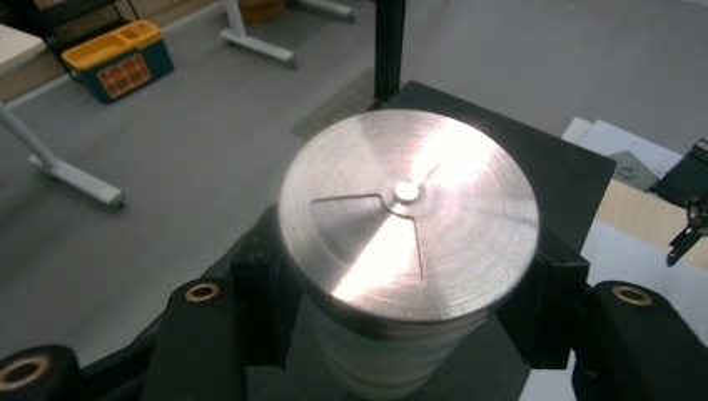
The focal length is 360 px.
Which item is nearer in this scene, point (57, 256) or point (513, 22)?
point (57, 256)

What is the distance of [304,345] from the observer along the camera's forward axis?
8.19 inches

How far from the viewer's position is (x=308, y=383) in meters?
0.195

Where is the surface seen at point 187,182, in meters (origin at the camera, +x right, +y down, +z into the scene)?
(-0.668, -0.072, 1.451)

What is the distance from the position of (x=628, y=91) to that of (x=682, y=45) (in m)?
0.586

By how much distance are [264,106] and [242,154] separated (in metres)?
0.323

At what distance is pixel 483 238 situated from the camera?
7.3 cm

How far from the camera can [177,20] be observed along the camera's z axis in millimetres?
2249

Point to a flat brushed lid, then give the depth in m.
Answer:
[408,216], 0.075 m

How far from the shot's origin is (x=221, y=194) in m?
1.407

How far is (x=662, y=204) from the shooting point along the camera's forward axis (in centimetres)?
54.8

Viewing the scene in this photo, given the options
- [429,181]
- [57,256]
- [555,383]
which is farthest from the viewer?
[57,256]

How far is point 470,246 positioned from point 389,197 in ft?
0.062

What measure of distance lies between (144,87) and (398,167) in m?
2.144

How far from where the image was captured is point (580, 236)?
0.824 ft

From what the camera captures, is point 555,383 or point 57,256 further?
point 57,256

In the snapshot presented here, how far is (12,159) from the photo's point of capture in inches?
61.11

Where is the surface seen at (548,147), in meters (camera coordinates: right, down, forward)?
(0.160, -0.044, 0.296)
